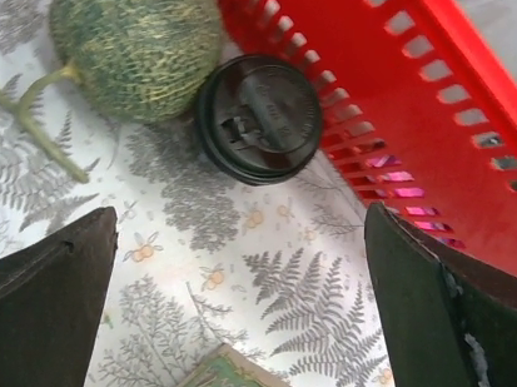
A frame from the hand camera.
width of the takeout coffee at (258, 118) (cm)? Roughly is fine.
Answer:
9 cm.
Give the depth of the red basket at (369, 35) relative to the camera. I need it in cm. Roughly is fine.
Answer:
27 cm.
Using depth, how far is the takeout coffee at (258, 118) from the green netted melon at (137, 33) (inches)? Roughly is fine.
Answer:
4 in.
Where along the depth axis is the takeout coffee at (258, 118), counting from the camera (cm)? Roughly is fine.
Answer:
32 cm.
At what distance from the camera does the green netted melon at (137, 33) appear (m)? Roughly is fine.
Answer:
0.29 m.
